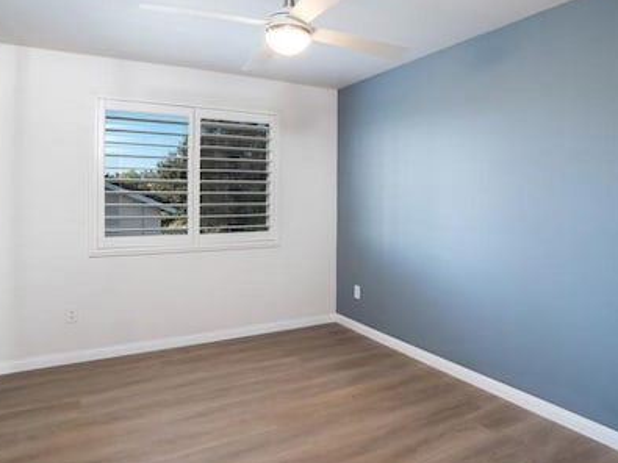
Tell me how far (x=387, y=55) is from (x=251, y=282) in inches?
102

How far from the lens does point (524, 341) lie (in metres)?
2.75

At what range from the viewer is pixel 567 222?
8.19 ft

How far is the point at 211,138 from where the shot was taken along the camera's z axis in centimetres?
398

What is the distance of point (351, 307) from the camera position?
4469 mm

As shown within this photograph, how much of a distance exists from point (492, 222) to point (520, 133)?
62cm

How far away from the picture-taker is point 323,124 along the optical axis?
450cm

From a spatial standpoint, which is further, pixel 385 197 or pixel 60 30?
pixel 385 197

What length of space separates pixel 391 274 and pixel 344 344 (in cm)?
77

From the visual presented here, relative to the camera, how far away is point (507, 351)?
2867mm

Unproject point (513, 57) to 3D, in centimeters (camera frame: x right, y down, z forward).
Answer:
(136, -115, 276)

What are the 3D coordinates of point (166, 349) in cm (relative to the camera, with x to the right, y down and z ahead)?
(-123, 102, 386)

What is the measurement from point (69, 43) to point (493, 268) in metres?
3.45

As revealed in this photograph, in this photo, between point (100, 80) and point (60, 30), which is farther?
point (100, 80)

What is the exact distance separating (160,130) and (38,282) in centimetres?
153

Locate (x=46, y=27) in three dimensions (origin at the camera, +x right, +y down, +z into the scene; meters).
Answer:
(-1.74, -1.37, 2.92)

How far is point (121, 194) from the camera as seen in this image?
12.1 ft

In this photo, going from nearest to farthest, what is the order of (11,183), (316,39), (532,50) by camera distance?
(316,39) → (532,50) → (11,183)

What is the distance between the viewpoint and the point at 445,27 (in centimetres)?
284

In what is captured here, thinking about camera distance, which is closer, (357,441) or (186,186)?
(357,441)

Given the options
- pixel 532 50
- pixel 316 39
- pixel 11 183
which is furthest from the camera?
pixel 11 183

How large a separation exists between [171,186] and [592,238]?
3.20 meters

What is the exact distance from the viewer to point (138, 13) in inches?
105
